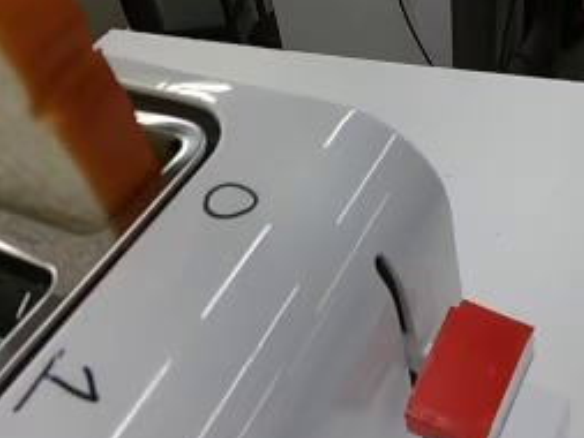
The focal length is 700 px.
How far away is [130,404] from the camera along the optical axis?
0.422 ft

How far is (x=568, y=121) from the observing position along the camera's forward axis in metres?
0.486

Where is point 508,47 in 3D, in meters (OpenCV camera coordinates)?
(0.469, -0.373, 1.510)

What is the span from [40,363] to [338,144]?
81 mm

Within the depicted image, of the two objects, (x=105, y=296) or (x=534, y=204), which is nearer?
(x=105, y=296)

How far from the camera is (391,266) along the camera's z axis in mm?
162

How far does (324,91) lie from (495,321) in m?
0.417

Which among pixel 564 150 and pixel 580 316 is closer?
pixel 580 316

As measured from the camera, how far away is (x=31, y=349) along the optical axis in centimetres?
14.1

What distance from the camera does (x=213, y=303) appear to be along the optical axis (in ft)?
0.463

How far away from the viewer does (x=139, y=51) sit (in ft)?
2.197

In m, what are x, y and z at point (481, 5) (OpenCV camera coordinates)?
(0.326, -0.368, 1.200)

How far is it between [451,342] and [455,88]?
0.397 meters

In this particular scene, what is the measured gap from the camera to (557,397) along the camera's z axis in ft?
0.985

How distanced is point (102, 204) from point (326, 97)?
1.353 ft

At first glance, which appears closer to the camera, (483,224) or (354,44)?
(483,224)

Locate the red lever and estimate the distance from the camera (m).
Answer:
(467, 376), 0.162 m

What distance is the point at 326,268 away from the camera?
14.9cm
